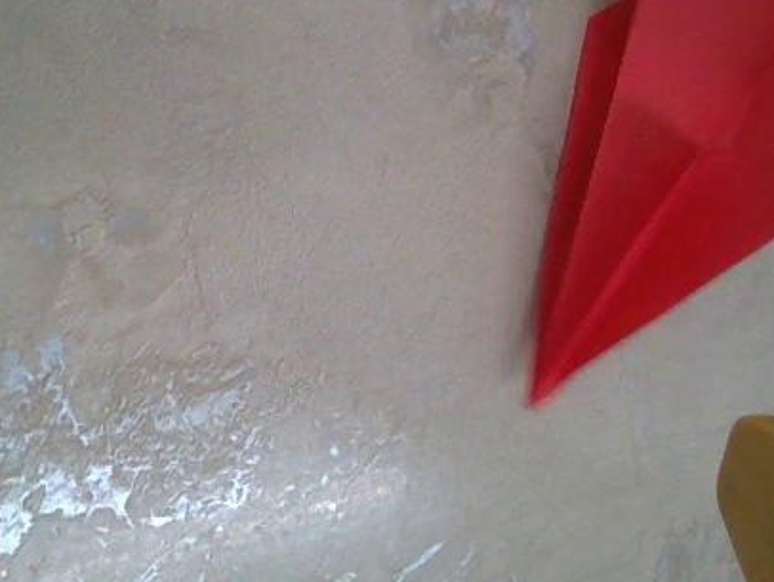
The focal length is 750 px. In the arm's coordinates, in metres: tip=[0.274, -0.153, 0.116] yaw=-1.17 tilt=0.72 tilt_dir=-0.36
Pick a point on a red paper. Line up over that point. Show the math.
Red paper: pixel (767, 16)
Spot straight below the gripper: (127, 340)
Error right in the picture ≈ 0.217 m
Error up in the picture ≈ 0.104 m
Picture right, in the arm's axes = (cos(yaw), sin(yaw)) = (cos(-1.17), sin(-1.17)) = (0.390, -0.921)
Picture up, in the arm's axes = (-sin(yaw), cos(yaw)) = (0.921, 0.390)
Move = error right × picture right + error up × picture up = 0.217 × (0.390, -0.921) + 0.104 × (0.921, 0.390) = (0.180, -0.159) m
Target = tip + move = (0.274, -0.153) + (0.180, -0.159) = (0.454, -0.312) m
Length of the move = √(0.180² + (-0.159)²) = 0.240 m
Already lined up (within 0.02 m)? 0.240 ≥ 0.02, so no
